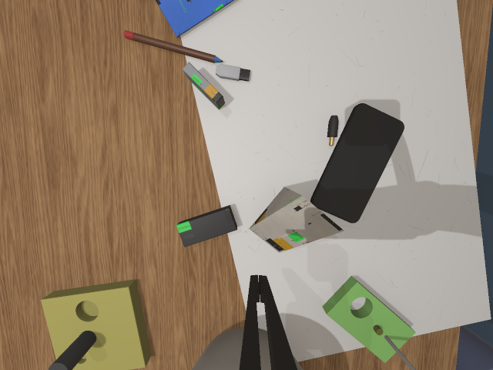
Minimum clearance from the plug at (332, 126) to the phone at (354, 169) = 0.2 inches
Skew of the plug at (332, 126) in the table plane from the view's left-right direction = 86°
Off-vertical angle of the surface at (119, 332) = 90°
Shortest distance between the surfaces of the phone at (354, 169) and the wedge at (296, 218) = 0.2 inches
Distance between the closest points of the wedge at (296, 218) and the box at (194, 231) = 0.6 inches
